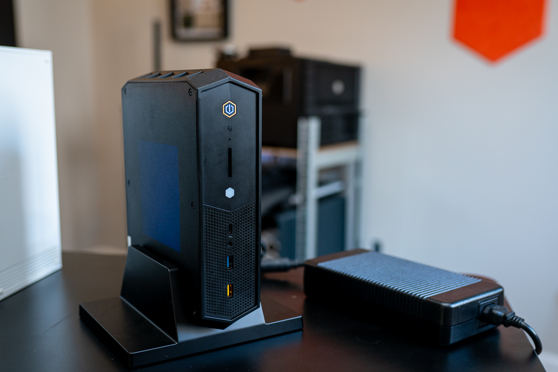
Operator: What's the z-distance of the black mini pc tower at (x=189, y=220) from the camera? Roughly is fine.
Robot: About 0.57 m.
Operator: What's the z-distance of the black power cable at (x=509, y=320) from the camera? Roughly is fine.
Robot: About 0.61 m.
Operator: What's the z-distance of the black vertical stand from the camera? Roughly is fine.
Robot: About 0.59 m.
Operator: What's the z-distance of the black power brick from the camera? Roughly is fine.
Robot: About 0.61 m.
